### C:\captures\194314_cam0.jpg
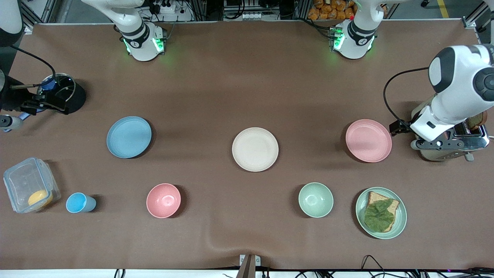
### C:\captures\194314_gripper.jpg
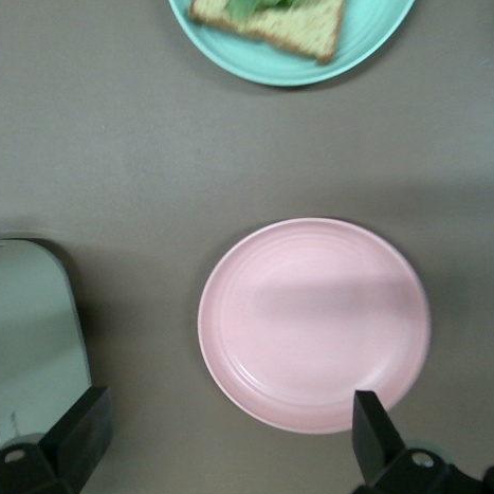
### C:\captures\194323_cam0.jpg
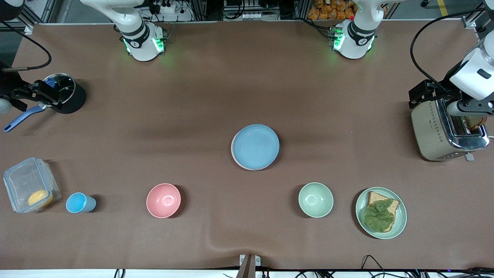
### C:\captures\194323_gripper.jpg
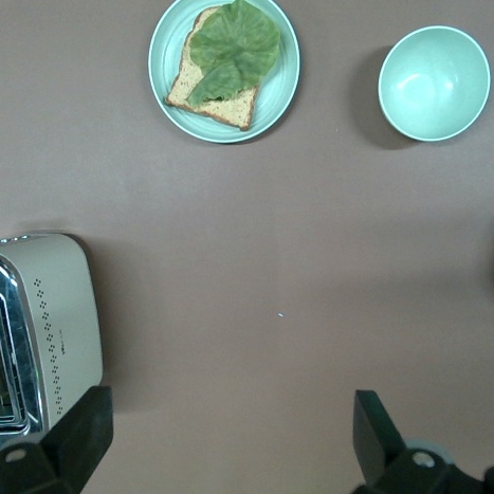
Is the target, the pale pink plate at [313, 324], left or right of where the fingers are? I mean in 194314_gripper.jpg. right
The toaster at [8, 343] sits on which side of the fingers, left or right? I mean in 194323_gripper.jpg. left
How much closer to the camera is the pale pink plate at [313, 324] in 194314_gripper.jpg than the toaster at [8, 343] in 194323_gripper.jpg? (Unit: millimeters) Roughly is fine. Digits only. 68
